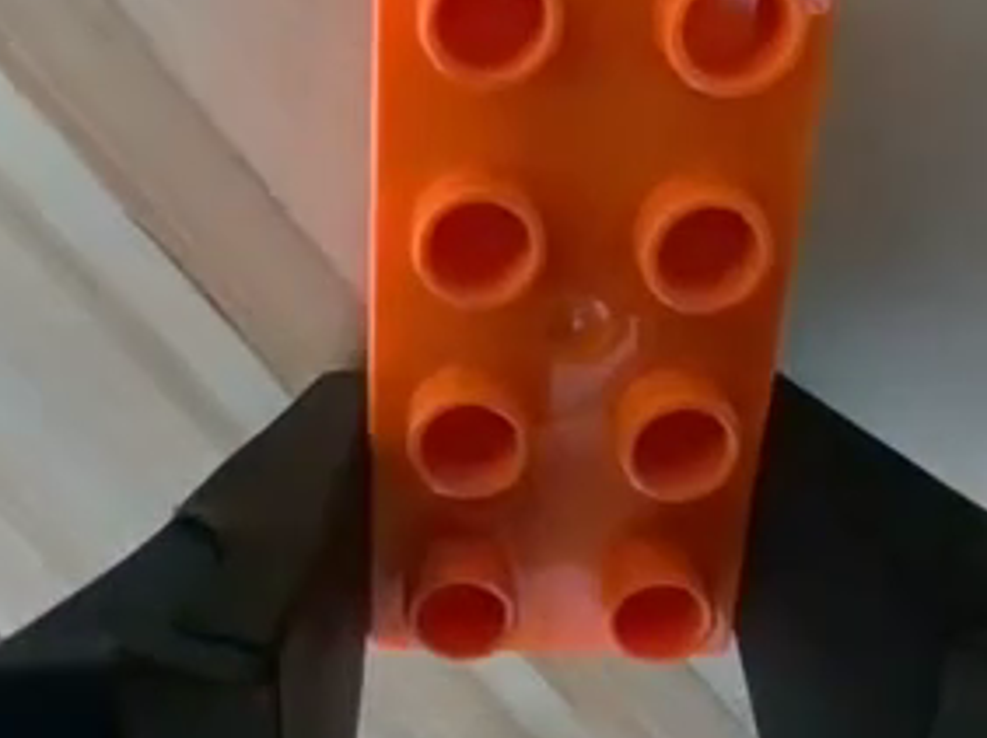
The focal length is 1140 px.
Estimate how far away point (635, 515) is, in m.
0.09
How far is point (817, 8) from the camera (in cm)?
7.4
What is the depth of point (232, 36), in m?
0.10
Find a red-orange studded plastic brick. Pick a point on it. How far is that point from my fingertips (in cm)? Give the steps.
Where the fingertips would meet: at (547, 432), depth ≈ 11.0 cm
Red-orange studded plastic brick: at (600, 19), depth ≈ 7.5 cm
Ahead = object depth − fingertip depth = 7.5 − 11.0 = -3.5 cm
Right of the fingertips ≈ 0.0 cm
Down from the fingertips ≈ -3.3 cm
Distance = √(ahead² + right² + down²) = √((-3.5)² + 0.0² + (-3.3)²) = 4.8 cm
